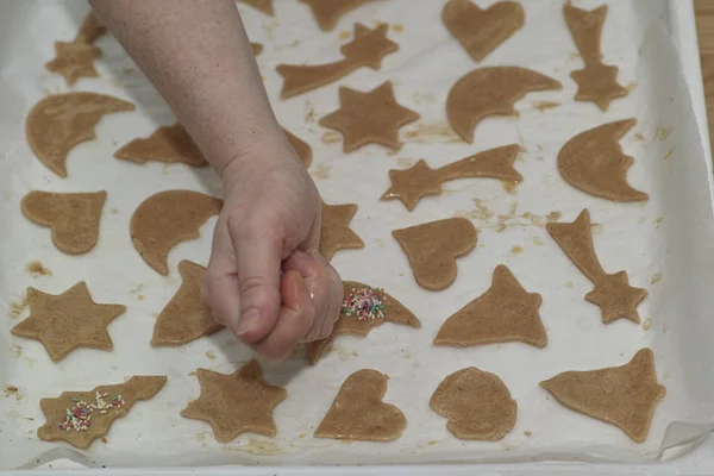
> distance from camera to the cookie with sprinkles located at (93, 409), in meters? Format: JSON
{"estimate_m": 0.667}
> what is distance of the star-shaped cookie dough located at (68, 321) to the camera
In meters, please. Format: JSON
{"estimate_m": 0.695}
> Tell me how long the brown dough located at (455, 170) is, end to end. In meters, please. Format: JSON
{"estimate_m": 0.080}
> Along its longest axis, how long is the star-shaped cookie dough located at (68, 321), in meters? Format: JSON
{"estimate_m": 0.057}
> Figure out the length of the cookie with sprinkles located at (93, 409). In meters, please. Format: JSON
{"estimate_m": 0.071}
